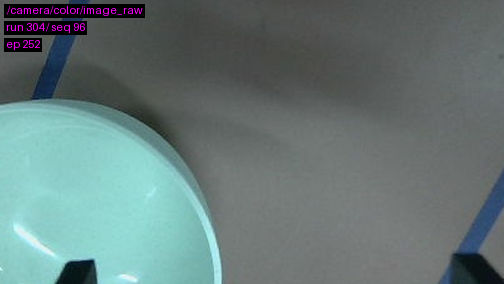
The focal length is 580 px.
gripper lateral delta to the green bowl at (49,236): Left: 105mm
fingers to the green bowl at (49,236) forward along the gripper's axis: 135mm
